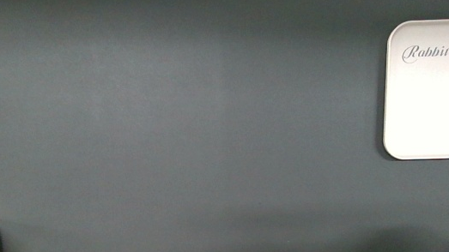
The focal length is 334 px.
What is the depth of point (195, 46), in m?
0.54
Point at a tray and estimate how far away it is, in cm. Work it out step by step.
Position in the image: (430, 87)
Opposite edges: (424, 20), (424, 160)
Size in the image = 160 − 20 = 140 px
True size ≈ 22.4 cm
Depth = focal length × true size / size in the image = 334 × 22.4 / 140 = 53.4 cm
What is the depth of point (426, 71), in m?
0.54
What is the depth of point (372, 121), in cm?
55.3
